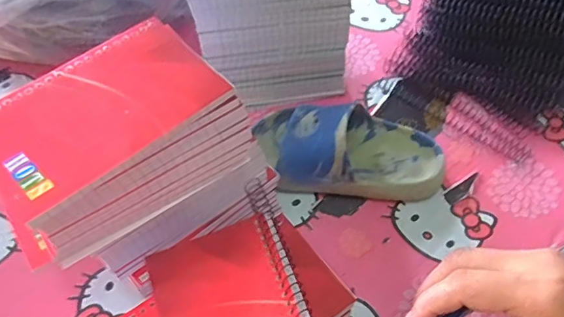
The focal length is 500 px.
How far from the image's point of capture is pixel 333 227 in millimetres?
431

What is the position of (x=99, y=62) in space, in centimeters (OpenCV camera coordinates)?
(-10.5, -5.4, 31.6)

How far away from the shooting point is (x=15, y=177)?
0.899ft

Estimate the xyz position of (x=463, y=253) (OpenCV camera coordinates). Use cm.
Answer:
(9.9, 5.2, 26.2)

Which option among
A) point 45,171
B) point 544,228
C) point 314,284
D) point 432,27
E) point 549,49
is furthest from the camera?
point 432,27

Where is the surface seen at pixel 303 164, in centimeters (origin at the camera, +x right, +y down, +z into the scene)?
(2.0, 0.6, 43.3)

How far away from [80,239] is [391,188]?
0.249m

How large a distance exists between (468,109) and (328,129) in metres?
0.161

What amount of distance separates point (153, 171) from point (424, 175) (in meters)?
0.238

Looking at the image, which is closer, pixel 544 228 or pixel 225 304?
pixel 225 304

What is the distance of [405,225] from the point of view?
426 mm

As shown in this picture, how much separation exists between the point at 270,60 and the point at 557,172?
285 millimetres

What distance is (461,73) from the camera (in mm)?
500

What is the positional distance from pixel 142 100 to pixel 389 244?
230 mm

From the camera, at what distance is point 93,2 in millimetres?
497

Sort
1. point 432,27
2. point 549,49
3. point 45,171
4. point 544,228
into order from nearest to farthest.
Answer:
1. point 45,171
2. point 544,228
3. point 549,49
4. point 432,27

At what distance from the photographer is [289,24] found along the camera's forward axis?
450 millimetres

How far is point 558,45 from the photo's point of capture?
46.9 centimetres

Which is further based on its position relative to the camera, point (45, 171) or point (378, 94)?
point (378, 94)

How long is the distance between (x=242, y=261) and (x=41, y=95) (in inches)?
5.80

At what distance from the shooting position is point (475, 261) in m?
0.253

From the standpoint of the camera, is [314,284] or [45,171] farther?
[314,284]

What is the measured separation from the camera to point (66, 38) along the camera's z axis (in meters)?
0.522
